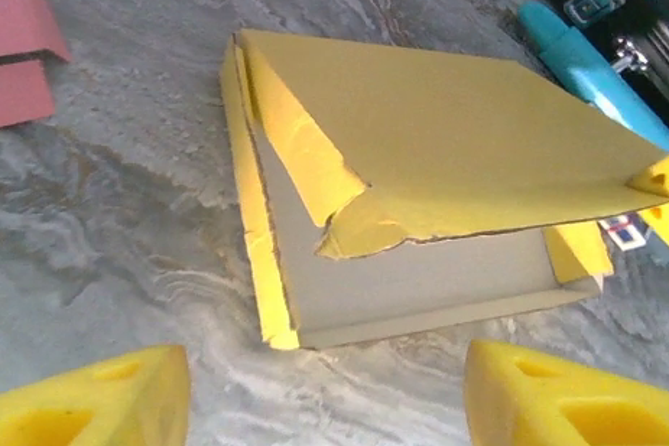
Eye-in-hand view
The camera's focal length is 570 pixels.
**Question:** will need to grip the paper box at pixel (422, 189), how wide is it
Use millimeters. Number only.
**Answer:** 192

